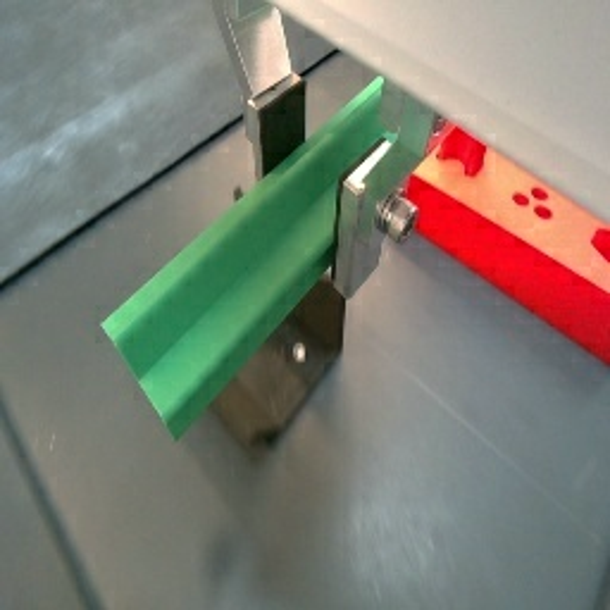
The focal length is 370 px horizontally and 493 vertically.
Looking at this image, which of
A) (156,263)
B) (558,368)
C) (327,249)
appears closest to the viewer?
(327,249)

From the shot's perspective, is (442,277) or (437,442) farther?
(442,277)

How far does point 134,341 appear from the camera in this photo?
11.5 cm

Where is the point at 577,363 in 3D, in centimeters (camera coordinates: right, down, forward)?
(23.7, 3.7, 31.2)

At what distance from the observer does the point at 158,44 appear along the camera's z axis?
463mm

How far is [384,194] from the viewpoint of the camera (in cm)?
12.2

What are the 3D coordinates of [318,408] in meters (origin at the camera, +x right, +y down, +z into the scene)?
(0.016, 0.063, 0.301)

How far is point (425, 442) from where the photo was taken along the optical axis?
11.18 inches

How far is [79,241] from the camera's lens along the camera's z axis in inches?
15.98

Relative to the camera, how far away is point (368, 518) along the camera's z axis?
10.20 inches

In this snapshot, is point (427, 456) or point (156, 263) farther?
point (156, 263)

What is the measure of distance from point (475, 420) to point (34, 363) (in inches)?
14.94

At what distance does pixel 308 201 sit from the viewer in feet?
0.491

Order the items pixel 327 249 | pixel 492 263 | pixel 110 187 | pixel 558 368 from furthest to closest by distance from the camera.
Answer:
pixel 110 187 → pixel 492 263 → pixel 558 368 → pixel 327 249

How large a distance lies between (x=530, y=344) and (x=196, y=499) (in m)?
0.294

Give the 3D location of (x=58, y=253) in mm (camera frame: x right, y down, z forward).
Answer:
(-259, -41, 398)

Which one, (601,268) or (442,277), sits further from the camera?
(442,277)

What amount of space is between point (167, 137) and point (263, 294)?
39.1cm

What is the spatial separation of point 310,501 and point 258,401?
7.1cm

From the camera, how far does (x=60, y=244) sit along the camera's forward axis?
0.404 m

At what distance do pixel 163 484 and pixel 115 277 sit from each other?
7.13 inches

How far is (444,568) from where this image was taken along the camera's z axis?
0.242 metres

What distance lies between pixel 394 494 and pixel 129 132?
1.342 feet
